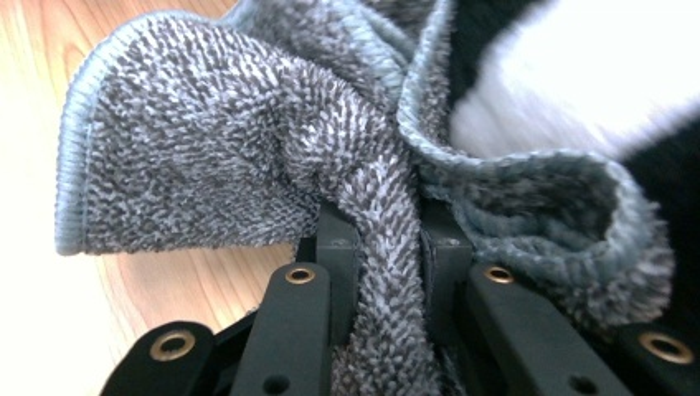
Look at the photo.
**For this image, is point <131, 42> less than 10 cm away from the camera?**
Yes.

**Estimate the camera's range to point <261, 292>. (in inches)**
4.8 in.

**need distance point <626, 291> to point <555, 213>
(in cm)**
2.0 cm.

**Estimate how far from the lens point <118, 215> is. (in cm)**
8.1 cm.

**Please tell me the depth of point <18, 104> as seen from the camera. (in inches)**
5.7 in.

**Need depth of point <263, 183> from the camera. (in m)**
0.090 m.

